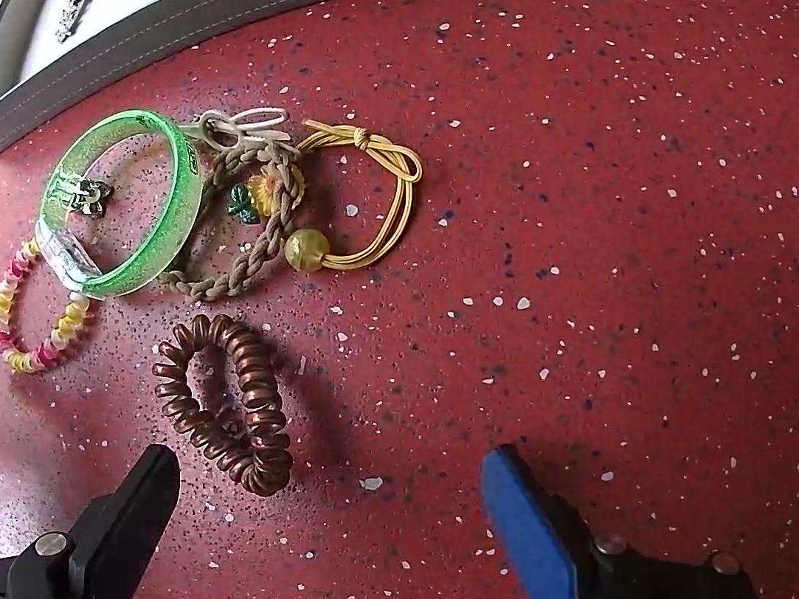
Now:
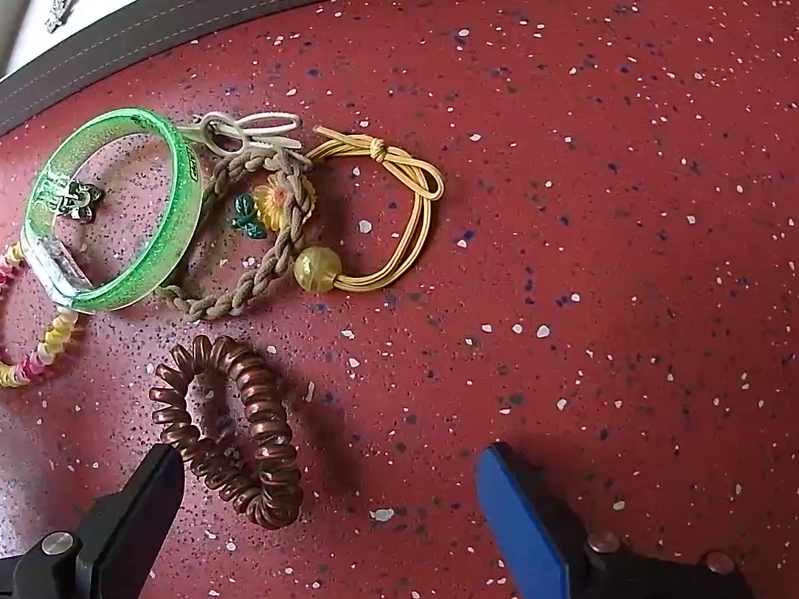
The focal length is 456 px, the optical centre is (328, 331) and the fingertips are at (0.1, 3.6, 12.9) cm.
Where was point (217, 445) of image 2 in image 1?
[216, 418]
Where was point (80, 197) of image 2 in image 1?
[91, 193]
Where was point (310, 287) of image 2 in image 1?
[299, 266]
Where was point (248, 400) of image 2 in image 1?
[242, 371]
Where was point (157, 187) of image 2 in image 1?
[162, 182]
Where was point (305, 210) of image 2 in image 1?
[294, 196]
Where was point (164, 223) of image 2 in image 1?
[165, 213]
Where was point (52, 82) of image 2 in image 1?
[64, 88]
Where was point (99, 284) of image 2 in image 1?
[107, 271]
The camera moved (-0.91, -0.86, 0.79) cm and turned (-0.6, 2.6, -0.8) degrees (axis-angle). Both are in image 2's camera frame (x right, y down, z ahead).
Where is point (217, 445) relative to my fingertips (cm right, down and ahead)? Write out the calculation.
In image 1: (216, 418)
Lens distortion: small
Without the rotation = (216, 418) rotated by (0.6, -2.6, 0.8) degrees = (193, 412)
Disparity in y = 412 - 445 = -33 px
Pixels from centre = 412 - 331 = 81 px
Depth = (focal length * move down - pixels from centre * move ahead) / disparity = (456 * (-0.86) - 81 * 0.79) / (-33) = (-392.16 - 63.99) / (-33) = -456.15 / (-33) = 13.8 cm
Right of the camera ≈ -3.5 cm
Down from the camera ≈ 3.6 cm
From the fingertips = (right, down, depth) - fingertips = (-3.5, 3.6, 13.8) - (0.1, 3.6, 12.9) = (-3.6, 0.0, 0.9) cm
Between the fingers? maybe
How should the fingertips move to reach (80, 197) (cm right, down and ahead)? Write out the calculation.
In image 1: (91, 193)
Lens distortion: too large to triangulate
Depth by eye ≈ 14.7 cm
Right of the camera ≈ -9.3 cm
Down from the camera ≈ -5.0 cm
From the fingertips = (right, down, depth) - fingertips = (-9.3, -5.0, 14.7) - (0.1, 3.6, 12.9) = (-9.4, -8.6, 1.8) cm
Between the fingers? no
